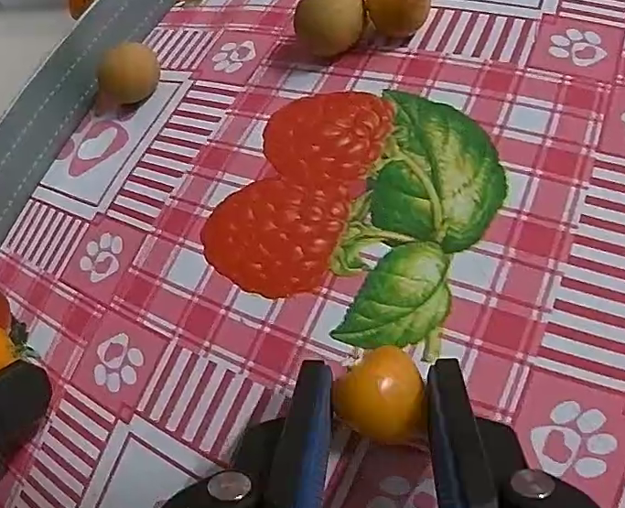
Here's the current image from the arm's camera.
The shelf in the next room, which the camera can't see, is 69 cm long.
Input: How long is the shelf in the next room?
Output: 69 cm
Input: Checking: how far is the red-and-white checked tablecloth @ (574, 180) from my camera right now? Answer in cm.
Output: 14.3
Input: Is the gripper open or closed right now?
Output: Closed around an orange fruit
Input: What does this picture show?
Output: A gripper with two dark fingers is around a small, shiny orange fruit above a red-and-white patterned cloth printed with raspberries and leaves.
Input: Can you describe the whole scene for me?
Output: A red, pink and white cloth with checks, stripes, paw prints and a large raspberry design covers most of the view. Two dark gripper fingers are around a small orange fruit at the bottom, while a few round, brownish-orange fruits sit near the top. A grey strip with a dashed line runs along the upper left, and part of something dark with red and orange items shows at the left edge.
